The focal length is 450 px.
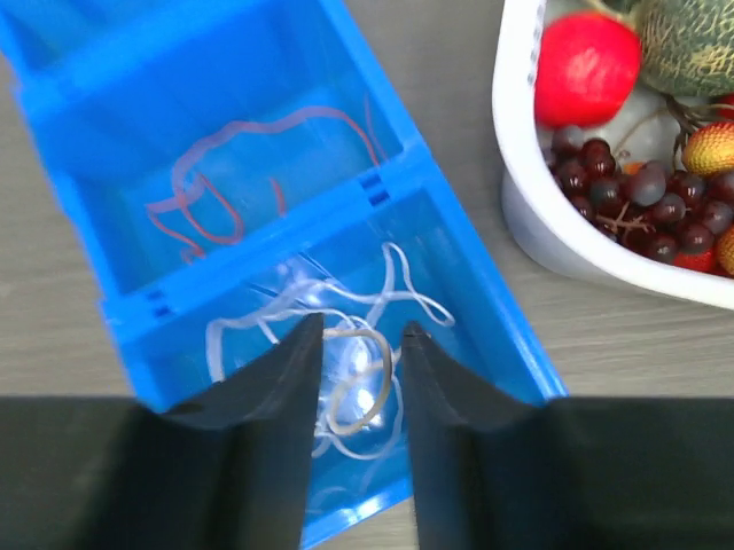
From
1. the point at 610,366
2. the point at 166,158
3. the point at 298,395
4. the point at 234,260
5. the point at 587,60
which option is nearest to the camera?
the point at 298,395

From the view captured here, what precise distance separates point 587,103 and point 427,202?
134 mm

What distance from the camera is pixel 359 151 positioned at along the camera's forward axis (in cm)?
35.9

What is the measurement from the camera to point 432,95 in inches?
14.45

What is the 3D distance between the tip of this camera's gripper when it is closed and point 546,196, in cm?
11.0

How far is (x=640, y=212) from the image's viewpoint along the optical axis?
27.2cm

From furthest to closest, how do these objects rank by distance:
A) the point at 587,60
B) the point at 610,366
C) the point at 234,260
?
the point at 610,366
the point at 587,60
the point at 234,260

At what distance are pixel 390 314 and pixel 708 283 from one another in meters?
0.199

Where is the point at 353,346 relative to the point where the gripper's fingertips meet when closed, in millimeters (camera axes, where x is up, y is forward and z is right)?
(-36, 188, -8)

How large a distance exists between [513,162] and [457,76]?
0.200 metres

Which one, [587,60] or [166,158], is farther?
[166,158]

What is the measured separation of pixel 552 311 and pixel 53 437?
342 millimetres

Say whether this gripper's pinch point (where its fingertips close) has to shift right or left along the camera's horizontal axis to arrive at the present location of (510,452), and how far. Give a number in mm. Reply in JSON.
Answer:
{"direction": "right", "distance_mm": 17}

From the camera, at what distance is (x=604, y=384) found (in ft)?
1.062

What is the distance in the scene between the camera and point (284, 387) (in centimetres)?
8.7

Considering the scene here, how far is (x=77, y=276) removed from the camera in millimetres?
371

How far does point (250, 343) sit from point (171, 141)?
170 mm

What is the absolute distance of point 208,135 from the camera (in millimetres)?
365

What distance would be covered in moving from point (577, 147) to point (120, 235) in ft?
1.114

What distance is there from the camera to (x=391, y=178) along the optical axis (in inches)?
9.61

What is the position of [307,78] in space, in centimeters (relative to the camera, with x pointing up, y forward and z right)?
(15.6, 35.6, -4.8)

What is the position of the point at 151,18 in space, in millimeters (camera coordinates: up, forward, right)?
(155, 270, -132)

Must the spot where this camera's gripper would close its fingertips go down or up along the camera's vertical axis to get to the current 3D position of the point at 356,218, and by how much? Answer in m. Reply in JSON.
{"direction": "up", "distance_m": 0.048}

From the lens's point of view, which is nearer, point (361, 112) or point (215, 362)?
point (361, 112)

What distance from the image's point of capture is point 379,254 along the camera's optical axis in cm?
34.3

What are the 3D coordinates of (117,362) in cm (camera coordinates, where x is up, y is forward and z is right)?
(-7.1, 35.7, -20.1)
